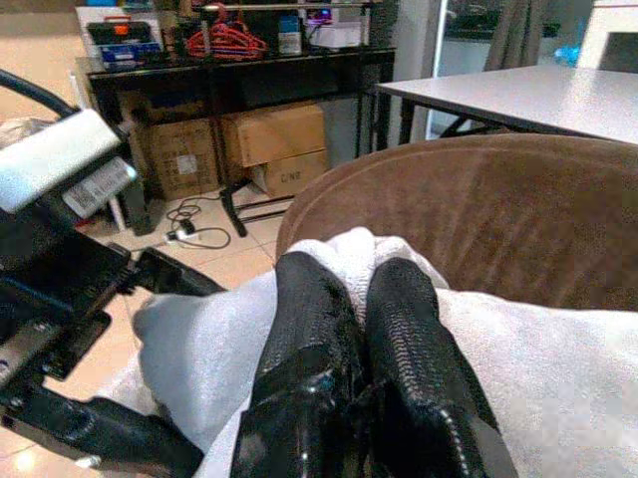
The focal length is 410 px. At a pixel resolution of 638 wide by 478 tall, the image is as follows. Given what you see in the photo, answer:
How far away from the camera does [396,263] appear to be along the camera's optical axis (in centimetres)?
9.1

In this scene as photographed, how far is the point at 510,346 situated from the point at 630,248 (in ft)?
1.473

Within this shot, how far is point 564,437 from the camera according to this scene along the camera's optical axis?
0.085m

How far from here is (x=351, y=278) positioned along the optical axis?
8.7 cm

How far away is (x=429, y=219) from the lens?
0.628m

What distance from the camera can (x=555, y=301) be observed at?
482 mm

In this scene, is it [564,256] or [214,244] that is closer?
[564,256]

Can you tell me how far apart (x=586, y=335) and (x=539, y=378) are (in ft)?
0.069

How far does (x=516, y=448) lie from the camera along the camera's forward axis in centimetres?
8.6

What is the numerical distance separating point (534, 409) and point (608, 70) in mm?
1359

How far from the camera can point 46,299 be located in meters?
0.157

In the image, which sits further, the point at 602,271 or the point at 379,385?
the point at 602,271

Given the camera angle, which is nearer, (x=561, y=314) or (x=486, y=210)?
(x=561, y=314)

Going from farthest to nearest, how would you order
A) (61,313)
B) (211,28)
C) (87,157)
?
(211,28)
(61,313)
(87,157)

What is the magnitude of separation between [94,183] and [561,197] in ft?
1.772

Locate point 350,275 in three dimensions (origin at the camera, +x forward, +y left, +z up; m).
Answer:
(0.088, -0.007, -0.009)

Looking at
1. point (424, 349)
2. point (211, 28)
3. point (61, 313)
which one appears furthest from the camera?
point (211, 28)

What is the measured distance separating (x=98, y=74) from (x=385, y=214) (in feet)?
4.236

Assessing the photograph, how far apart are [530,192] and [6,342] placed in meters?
0.571

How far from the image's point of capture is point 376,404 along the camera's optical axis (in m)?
0.062

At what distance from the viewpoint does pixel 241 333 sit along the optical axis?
0.117 metres

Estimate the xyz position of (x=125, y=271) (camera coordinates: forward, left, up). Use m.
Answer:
(0.199, 0.096, -0.018)

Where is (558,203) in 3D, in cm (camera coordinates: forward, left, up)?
(51.2, -30.6, 4.0)
